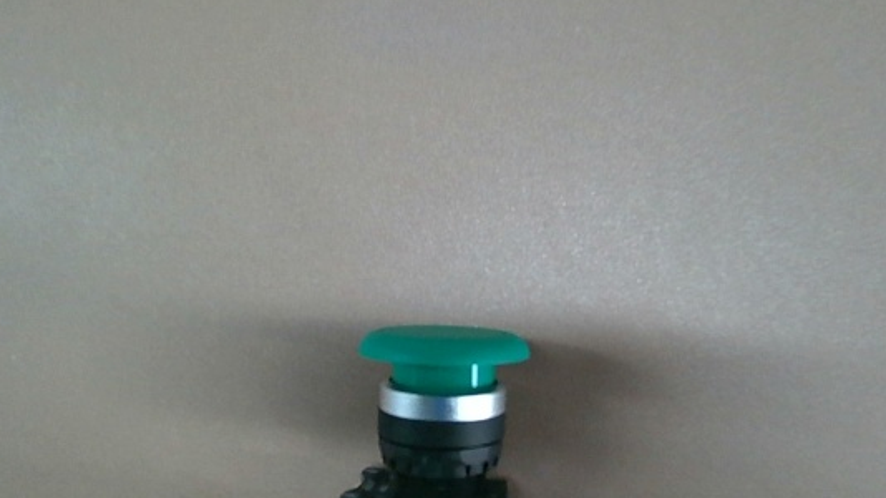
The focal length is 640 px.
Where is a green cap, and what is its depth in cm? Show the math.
Location: (438, 359)
Opposite edges: (374, 360), (525, 360)
Size in pixels = 525 - 374 = 151 px
Actual size ≈ 3.5 cm
Depth = focal length × actual size / size in pixels = 640 × 3.5 / 151 = 14.8 cm
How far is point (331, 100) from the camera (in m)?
0.171
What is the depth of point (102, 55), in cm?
17.8
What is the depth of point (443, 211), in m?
0.169
